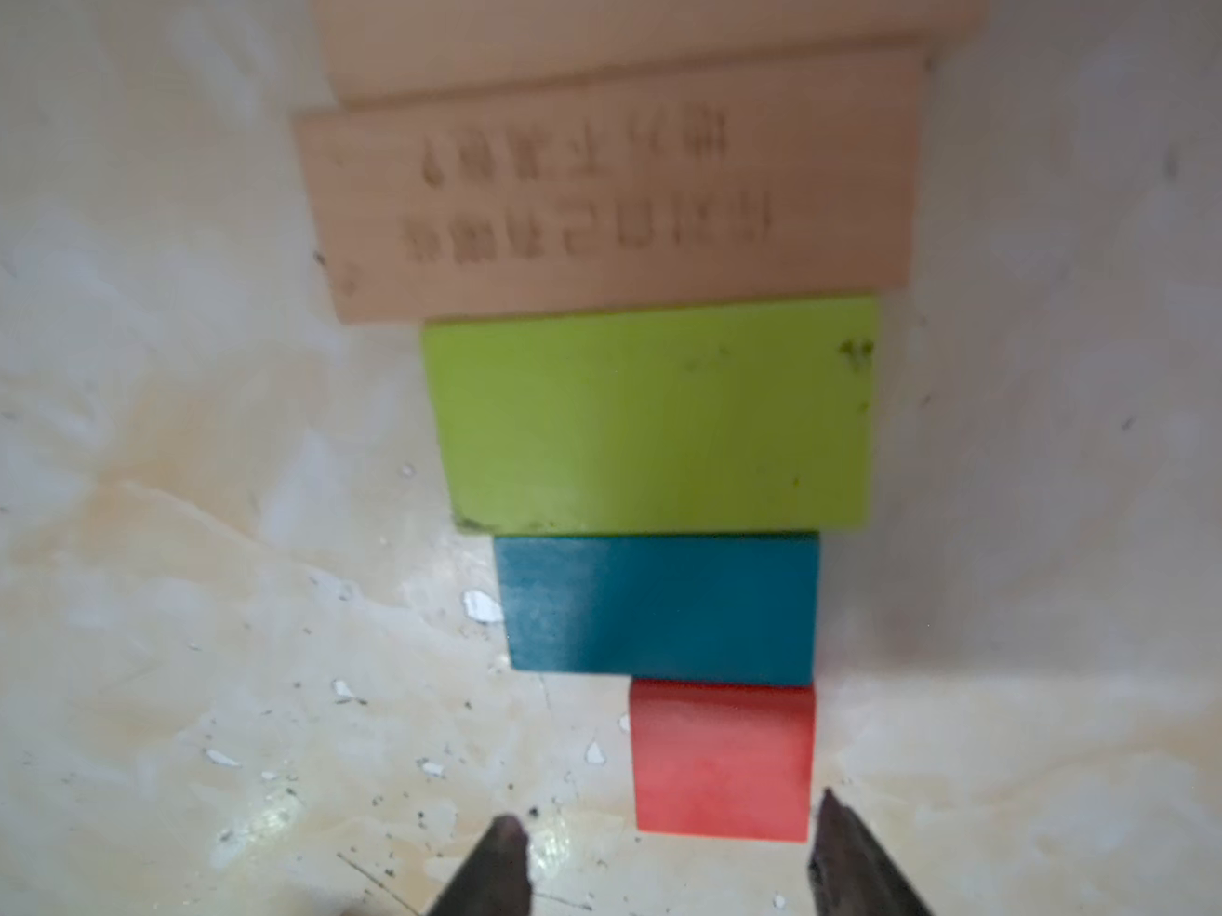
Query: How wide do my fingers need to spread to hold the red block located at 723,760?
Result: ~3.0cm.
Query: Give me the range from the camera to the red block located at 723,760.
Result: ~10.6cm.
